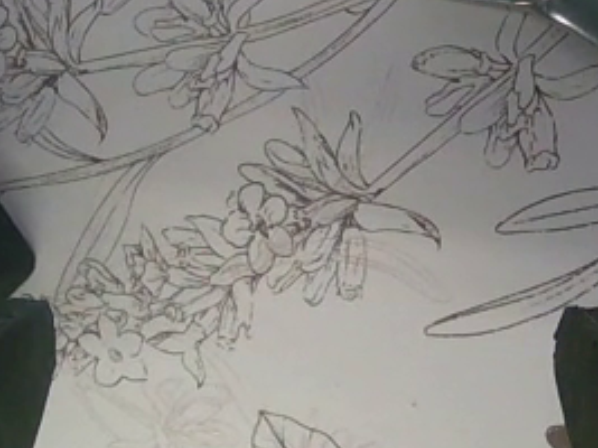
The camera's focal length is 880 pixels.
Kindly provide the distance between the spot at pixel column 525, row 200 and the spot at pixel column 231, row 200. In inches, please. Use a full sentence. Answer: Going straight from the spot at pixel column 525, row 200 to the spot at pixel column 231, row 200 covers 2.9 inches.
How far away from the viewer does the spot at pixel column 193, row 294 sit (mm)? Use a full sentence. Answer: The spot at pixel column 193, row 294 lies at roughly 232 millimetres from the camera.
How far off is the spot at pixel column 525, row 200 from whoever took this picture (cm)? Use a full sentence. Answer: The spot at pixel column 525, row 200 appears at a camera distance of 19.6 centimetres.
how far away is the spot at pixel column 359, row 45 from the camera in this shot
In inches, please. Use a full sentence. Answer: The estimated depth of the spot at pixel column 359, row 45 from the camera is 8.3 inches.
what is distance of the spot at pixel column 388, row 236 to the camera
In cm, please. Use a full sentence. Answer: From where the picture was taken, the spot at pixel column 388, row 236 is about 21.0 centimetres away.
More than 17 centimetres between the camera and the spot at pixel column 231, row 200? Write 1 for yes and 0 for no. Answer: 1
